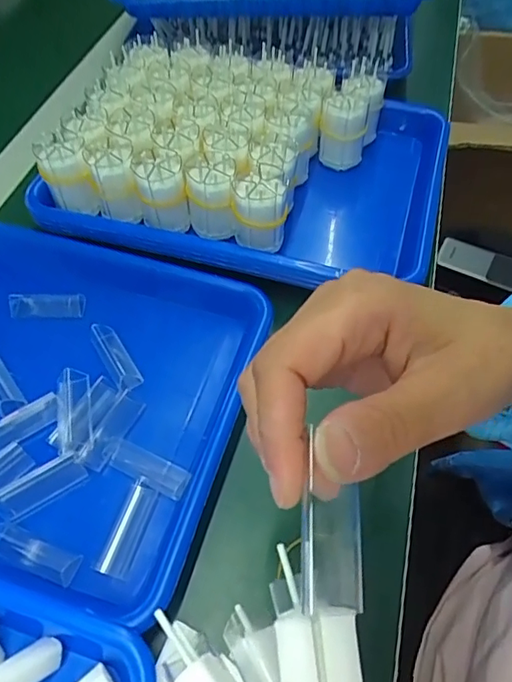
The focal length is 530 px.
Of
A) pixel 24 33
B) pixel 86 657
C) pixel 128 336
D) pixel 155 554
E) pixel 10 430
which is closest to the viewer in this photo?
pixel 86 657

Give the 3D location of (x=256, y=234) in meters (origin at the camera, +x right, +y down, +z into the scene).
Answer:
(0.001, -0.083, 0.415)

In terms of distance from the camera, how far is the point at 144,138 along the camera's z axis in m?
0.424

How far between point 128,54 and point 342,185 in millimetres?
235

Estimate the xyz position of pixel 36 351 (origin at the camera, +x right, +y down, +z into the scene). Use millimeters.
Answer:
(-163, 8, 393)

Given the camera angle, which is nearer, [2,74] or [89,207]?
[89,207]

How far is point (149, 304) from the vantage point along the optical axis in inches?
16.50

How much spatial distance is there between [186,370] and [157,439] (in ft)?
0.190

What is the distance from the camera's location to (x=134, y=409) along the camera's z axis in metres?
0.359

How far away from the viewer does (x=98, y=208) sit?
44.6cm

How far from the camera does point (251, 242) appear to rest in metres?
0.423

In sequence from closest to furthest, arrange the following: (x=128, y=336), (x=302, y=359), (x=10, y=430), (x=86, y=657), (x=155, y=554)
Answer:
(x=302, y=359), (x=86, y=657), (x=155, y=554), (x=10, y=430), (x=128, y=336)

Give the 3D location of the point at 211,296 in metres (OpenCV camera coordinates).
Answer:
(-0.034, -0.034, 0.403)

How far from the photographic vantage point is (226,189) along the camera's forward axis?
39.8cm

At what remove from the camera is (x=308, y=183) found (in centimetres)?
48.7

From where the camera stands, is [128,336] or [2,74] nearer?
[128,336]

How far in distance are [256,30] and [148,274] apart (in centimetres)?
37.9

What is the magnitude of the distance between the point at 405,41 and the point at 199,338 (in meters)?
0.494

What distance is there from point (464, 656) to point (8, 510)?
30.1 cm

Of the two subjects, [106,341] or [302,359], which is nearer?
[302,359]

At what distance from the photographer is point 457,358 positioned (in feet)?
0.577

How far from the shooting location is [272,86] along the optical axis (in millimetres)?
467

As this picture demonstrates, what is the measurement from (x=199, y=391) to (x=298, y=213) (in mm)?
190
